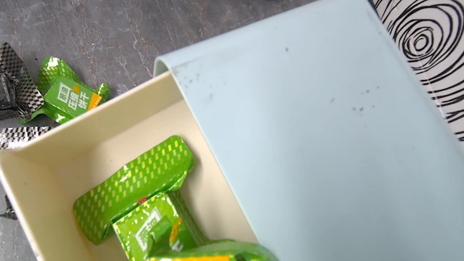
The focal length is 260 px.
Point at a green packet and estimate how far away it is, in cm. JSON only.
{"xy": [154, 173], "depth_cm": 14.1}
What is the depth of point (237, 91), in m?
0.118
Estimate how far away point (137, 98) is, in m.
0.132
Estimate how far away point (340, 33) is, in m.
0.142
